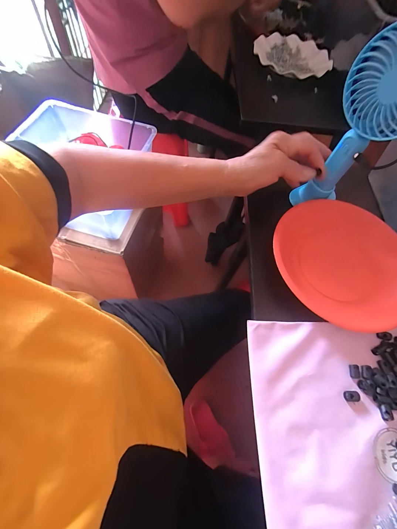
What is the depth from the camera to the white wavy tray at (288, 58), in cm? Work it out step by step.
Opposite edges: (253, 47), (332, 65)
Actual span across the line of sight ≈ 19.7 cm
Span in the image = sqrt((332 - 253)^2 + (65 - 47)^2) = 81 px
Focal length ≈ 240 px
Depth = focal length * actual span / span in the image = 240 * 19.7 / 81 = 58.4 cm
